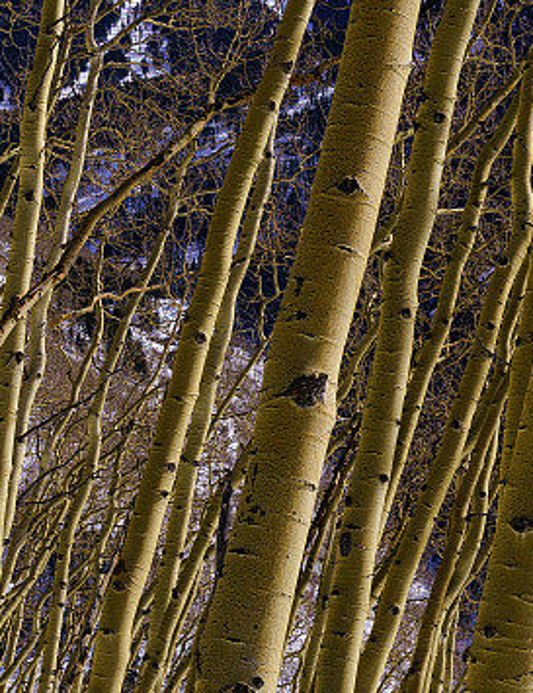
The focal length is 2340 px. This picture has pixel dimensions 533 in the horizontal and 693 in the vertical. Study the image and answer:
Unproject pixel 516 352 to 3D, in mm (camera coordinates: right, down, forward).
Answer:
(864, 20, 8095)

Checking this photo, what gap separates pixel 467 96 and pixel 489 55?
3100 mm

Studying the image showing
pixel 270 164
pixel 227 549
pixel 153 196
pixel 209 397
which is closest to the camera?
pixel 227 549

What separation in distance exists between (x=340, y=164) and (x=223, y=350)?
33.9 ft

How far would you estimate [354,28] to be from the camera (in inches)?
190

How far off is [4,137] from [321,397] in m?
24.7

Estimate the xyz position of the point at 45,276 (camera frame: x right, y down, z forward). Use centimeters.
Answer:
(-79, -25, 848)

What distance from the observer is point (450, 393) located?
2268 centimetres

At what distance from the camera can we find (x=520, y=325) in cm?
849

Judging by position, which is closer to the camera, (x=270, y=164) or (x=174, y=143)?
(x=174, y=143)

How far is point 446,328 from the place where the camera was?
1100 cm

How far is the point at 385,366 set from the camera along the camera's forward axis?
8.39 meters

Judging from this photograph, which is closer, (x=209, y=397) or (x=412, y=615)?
(x=209, y=397)

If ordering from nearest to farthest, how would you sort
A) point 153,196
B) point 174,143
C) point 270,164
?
point 174,143 < point 270,164 < point 153,196

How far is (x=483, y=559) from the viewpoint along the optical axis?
1705 centimetres

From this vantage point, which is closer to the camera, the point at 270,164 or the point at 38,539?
the point at 270,164

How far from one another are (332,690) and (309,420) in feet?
11.5

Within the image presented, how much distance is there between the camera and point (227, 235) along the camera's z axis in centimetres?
870

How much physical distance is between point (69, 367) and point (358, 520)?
21746 mm

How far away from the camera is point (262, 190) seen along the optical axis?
12.0 m

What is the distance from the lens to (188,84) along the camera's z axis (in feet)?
64.8

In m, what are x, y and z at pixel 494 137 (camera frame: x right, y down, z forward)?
(1.08, -0.98, 11.10)

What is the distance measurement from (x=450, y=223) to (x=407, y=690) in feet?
35.6
